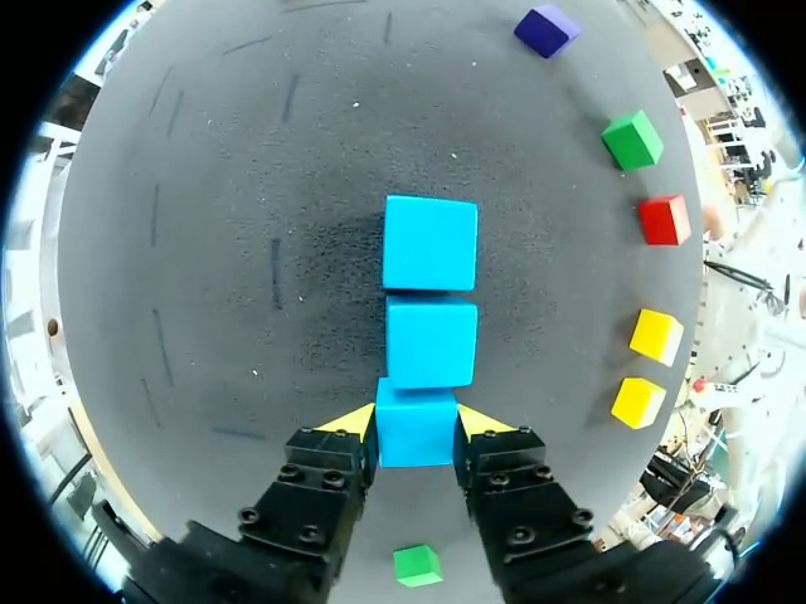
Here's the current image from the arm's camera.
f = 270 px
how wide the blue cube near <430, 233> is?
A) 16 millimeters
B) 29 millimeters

B

